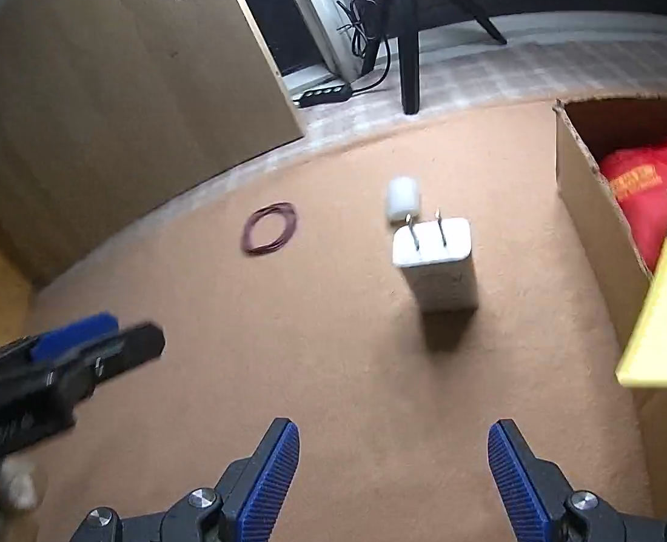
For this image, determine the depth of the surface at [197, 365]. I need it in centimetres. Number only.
25.6

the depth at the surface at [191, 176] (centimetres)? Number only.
42.3

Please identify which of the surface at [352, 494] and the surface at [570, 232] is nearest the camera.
surface at [352, 494]

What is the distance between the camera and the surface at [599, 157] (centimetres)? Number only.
18.0

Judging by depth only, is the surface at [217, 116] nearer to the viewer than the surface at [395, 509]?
no

